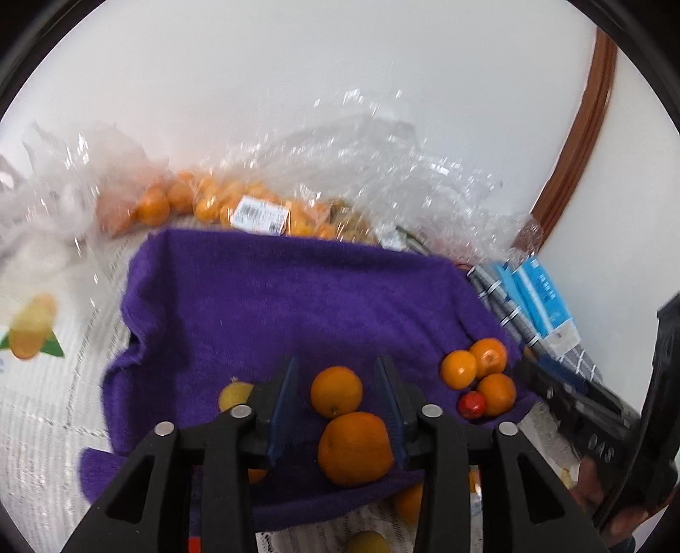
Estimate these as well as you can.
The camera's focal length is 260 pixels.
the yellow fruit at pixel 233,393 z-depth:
121 mm
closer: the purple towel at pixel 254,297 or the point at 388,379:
the point at 388,379
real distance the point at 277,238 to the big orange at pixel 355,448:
178 mm
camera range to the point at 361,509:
116 mm
